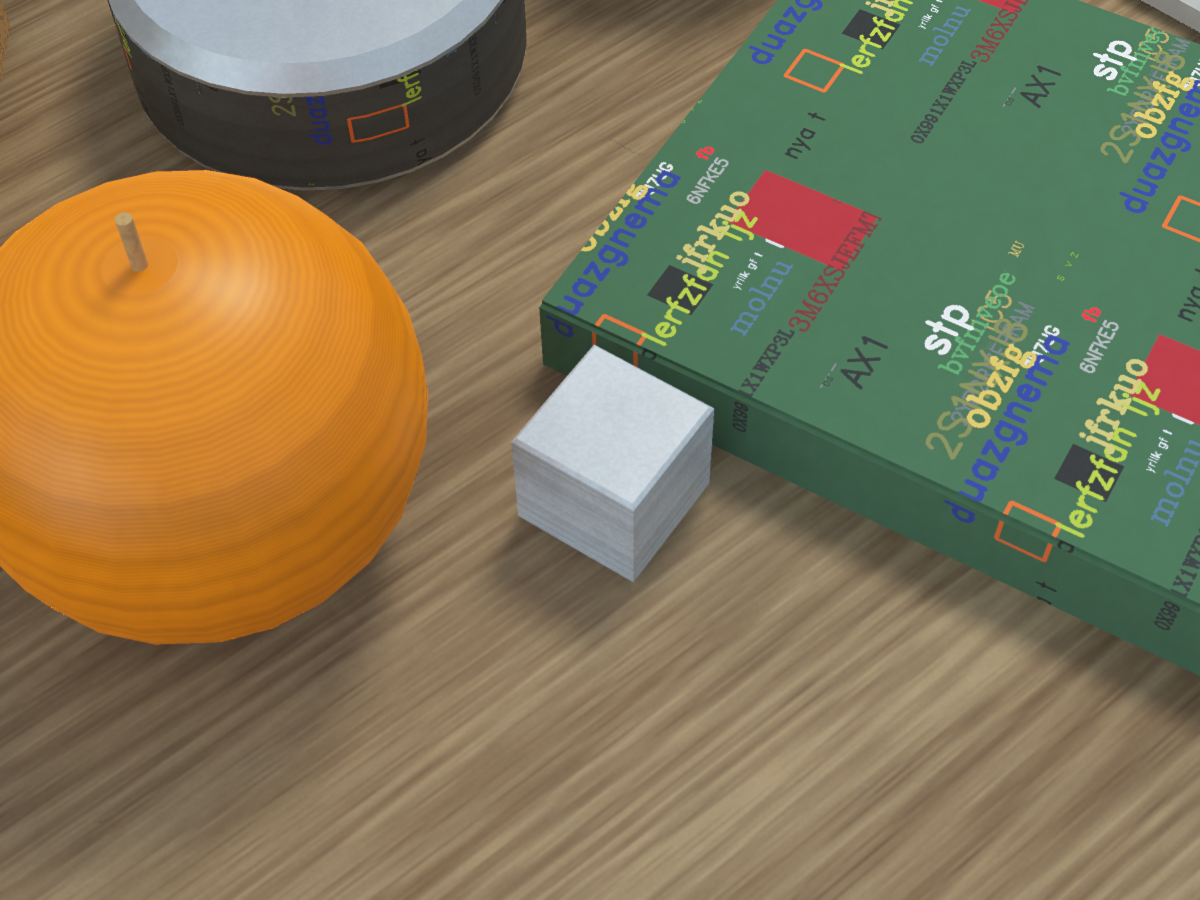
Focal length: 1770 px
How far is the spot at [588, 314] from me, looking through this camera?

Approx. 32.3 cm

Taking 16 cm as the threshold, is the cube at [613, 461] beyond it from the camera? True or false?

True

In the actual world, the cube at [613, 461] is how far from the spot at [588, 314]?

Approx. 3.8 cm

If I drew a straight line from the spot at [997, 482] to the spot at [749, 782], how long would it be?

Approx. 6.6 cm

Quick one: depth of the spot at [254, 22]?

Approx. 34.4 cm

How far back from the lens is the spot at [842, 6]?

Approx. 36.8 cm

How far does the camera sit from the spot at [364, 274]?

Approx. 27.9 cm

